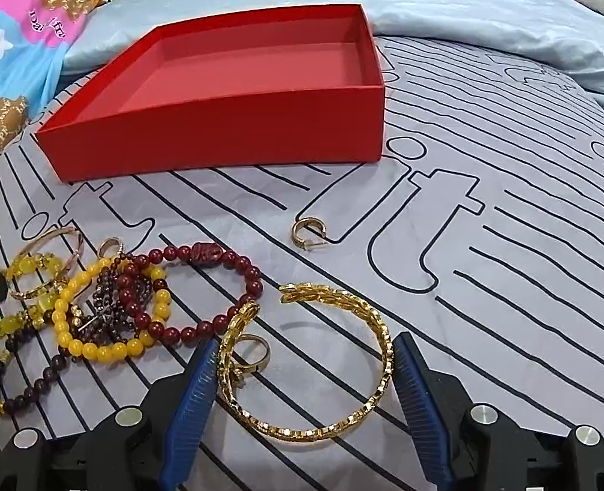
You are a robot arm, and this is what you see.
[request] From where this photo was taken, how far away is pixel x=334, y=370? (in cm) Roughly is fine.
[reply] 14
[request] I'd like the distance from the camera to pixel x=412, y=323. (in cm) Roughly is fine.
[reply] 15
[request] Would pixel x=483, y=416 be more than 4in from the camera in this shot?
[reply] No.
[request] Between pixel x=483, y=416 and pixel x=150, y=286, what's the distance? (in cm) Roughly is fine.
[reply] 16
